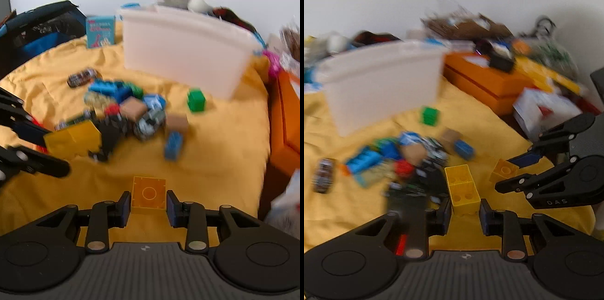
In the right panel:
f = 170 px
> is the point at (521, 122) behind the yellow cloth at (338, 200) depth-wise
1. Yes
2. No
1
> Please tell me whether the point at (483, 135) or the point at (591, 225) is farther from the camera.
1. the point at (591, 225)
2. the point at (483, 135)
2
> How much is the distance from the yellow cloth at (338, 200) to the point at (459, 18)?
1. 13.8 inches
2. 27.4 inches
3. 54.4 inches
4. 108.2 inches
2
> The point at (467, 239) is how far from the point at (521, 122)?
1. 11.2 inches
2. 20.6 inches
1
